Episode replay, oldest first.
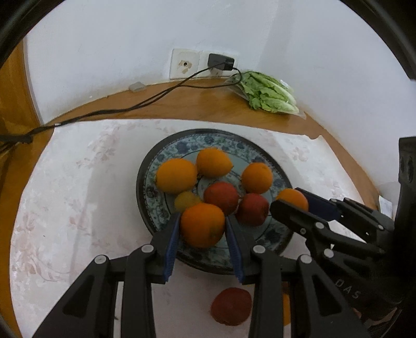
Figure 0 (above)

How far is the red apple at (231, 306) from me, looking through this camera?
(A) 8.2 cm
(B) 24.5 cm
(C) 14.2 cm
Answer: A
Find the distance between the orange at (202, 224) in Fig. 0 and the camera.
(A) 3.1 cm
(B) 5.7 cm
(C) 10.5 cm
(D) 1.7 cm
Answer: C
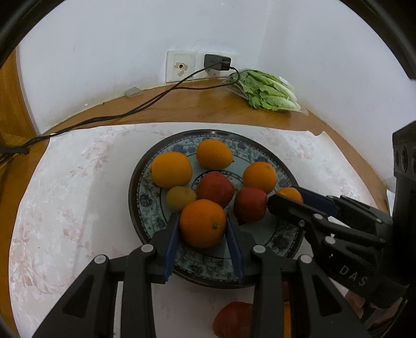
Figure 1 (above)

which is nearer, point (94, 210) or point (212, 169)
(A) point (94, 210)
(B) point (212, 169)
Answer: A
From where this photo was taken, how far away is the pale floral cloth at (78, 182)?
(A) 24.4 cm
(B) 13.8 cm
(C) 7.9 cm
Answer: B
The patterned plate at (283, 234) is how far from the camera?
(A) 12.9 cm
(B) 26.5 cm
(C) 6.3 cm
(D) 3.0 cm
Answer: A
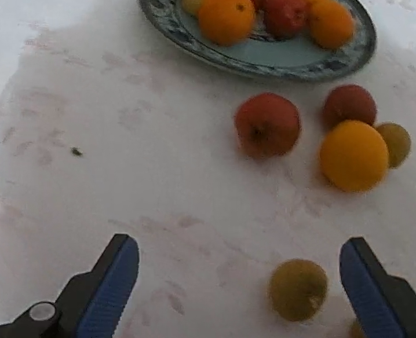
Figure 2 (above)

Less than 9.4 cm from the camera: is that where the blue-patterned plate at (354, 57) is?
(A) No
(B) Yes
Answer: A
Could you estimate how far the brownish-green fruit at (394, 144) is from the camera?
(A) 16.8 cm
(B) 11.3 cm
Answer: A
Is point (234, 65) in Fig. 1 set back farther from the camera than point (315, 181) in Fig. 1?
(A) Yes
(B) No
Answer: A
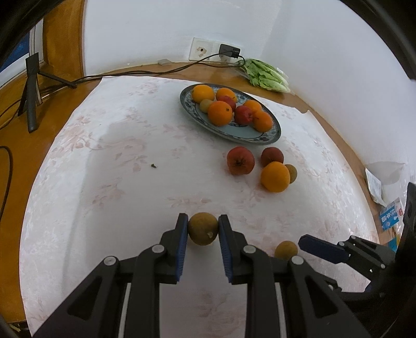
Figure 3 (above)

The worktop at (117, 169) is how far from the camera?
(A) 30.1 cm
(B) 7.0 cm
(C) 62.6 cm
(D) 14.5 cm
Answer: D
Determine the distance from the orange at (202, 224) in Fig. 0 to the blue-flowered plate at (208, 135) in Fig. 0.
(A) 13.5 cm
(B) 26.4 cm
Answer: A
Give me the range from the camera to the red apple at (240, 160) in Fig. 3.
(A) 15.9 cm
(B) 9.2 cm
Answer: A
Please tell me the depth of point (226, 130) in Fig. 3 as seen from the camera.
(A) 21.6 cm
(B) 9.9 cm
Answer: A
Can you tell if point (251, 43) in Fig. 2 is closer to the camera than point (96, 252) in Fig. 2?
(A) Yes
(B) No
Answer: B
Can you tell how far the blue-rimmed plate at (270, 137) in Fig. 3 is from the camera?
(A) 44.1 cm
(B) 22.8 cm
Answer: B
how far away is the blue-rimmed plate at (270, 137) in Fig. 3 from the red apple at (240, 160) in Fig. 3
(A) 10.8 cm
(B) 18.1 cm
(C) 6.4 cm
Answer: A
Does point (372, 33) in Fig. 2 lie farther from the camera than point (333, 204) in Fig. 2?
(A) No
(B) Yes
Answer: B
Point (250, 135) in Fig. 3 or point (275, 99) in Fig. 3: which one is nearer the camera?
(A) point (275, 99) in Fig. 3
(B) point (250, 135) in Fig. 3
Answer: B
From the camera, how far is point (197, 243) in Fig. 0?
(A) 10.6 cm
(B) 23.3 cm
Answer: A
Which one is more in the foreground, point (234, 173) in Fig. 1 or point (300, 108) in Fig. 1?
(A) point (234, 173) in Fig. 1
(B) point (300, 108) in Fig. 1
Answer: A
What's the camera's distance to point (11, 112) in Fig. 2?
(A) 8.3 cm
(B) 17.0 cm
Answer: B
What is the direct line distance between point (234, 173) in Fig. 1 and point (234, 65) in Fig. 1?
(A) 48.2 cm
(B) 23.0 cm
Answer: A
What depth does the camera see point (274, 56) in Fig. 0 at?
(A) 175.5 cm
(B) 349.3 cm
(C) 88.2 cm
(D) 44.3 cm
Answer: D
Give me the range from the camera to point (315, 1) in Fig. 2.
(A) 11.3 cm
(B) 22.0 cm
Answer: B
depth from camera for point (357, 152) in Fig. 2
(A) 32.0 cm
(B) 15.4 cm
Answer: B
